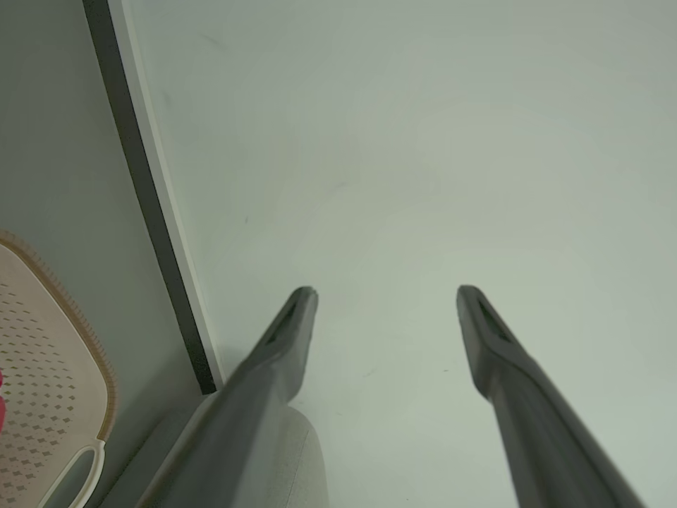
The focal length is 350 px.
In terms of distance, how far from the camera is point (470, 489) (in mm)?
923

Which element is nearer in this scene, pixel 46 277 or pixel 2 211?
pixel 46 277

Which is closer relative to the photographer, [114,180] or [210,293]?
[114,180]

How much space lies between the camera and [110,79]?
1.899ft

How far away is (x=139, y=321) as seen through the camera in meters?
0.689

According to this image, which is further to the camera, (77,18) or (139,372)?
(139,372)

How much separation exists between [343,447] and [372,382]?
27.6 cm

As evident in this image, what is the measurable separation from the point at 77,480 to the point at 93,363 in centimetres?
13.8

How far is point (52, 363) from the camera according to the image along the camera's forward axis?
0.424 m

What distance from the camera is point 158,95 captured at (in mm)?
585

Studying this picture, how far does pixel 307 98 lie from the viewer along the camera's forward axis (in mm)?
541

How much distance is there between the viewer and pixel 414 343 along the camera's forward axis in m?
0.723

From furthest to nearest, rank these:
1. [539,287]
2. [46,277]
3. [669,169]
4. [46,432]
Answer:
[539,287] → [669,169] → [46,432] → [46,277]

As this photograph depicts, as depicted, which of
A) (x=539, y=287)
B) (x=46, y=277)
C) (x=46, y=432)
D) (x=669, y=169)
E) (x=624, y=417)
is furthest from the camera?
(x=624, y=417)

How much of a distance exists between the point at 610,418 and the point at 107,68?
3.971 ft

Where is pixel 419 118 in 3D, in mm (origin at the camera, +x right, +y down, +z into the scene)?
(124, -207, 522)

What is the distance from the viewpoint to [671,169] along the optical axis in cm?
47.6

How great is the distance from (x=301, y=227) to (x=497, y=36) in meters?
0.423

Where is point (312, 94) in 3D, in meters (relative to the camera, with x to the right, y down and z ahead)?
(-0.038, -0.243, 0.537)

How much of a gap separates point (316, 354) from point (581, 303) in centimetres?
56.0

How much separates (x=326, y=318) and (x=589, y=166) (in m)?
0.552

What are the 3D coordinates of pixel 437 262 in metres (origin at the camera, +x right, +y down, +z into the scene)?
(0.184, 0.014, 0.625)

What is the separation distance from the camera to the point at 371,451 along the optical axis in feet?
2.996
